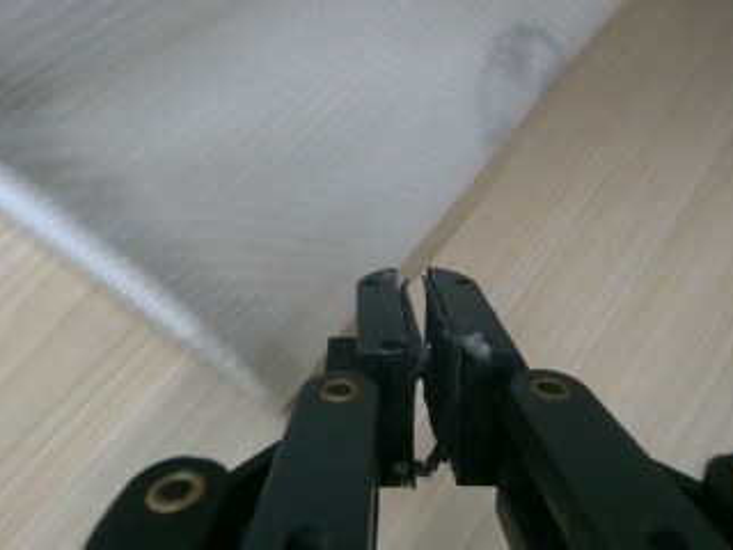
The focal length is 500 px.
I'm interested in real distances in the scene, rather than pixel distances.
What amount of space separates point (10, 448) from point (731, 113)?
28.0 cm

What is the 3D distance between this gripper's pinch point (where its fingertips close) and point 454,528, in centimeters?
7.0

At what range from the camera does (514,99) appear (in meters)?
0.200

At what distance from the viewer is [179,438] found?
0.152 meters

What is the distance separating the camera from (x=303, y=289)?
0.569 feet

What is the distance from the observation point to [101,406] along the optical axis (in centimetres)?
15.7

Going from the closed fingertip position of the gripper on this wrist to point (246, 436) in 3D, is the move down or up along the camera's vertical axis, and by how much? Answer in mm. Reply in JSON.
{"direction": "down", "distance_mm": 42}

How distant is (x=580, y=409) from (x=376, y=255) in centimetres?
12.4

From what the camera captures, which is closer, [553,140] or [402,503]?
[402,503]

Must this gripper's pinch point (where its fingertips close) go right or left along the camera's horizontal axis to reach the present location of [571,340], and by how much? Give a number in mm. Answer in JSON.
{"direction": "right", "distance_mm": 55}

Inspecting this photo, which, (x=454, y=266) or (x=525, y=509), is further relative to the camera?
(x=454, y=266)

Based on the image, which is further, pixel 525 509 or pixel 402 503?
pixel 402 503

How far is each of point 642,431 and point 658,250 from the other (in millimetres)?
63

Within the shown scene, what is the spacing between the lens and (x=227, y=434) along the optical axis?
15.2 cm

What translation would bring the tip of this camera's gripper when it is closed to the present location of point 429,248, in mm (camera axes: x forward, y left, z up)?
(62, -11, 17)

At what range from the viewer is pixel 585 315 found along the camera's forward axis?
0.162 meters

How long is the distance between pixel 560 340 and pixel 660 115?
10.5cm

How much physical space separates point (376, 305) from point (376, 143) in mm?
117

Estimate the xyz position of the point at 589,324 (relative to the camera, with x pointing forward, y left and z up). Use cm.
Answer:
(16.1, -7.3, -1.6)

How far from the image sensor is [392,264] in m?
0.177

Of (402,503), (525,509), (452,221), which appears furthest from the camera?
(452,221)

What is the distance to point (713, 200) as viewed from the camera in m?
0.177

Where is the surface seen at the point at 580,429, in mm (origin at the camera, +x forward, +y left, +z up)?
(55, -24, -17)

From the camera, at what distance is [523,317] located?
0.163 meters

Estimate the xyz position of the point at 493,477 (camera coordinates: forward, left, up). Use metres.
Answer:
(0.073, -0.019, -0.030)

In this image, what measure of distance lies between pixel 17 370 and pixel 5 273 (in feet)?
0.122

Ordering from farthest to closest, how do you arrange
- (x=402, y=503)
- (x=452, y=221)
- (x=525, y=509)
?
(x=452, y=221)
(x=402, y=503)
(x=525, y=509)
